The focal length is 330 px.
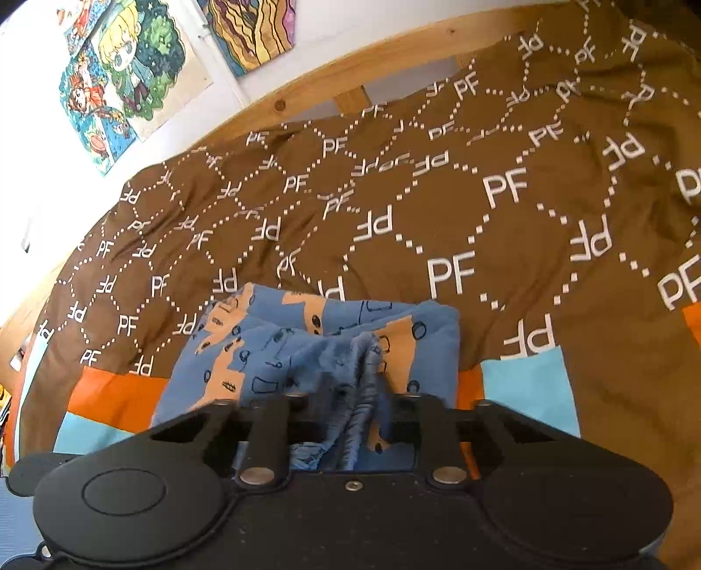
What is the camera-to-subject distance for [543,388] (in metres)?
0.14

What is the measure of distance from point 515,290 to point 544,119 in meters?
0.16

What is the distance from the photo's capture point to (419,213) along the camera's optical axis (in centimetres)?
22.7

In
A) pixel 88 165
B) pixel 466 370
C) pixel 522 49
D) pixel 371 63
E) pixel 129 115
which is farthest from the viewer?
pixel 88 165

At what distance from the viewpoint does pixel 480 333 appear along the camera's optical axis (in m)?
0.18

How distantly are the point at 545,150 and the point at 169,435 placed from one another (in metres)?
0.26

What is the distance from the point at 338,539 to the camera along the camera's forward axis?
0.04 metres

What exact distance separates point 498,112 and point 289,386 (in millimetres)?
316

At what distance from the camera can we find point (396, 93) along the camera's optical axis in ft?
1.32

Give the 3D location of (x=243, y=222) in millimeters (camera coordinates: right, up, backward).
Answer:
(-132, 95, -366)

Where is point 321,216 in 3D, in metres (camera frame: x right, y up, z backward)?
(-0.032, 0.082, -0.308)

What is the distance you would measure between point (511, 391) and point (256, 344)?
0.15m

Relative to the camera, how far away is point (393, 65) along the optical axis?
1.205 ft

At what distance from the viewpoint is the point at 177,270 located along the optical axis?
35.1 cm

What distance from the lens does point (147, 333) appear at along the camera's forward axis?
1.115ft

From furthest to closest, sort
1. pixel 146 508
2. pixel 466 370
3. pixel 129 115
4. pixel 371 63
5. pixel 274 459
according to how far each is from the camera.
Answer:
pixel 129 115 → pixel 371 63 → pixel 466 370 → pixel 274 459 → pixel 146 508

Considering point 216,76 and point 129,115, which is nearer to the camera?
point 216,76

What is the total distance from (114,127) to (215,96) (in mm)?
343

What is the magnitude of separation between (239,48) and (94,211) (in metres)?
0.75

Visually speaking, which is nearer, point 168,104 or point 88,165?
point 168,104

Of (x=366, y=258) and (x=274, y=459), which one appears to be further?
(x=366, y=258)

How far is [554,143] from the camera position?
188 mm

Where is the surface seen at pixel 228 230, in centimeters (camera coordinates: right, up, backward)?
(-15.0, 8.5, -36.4)
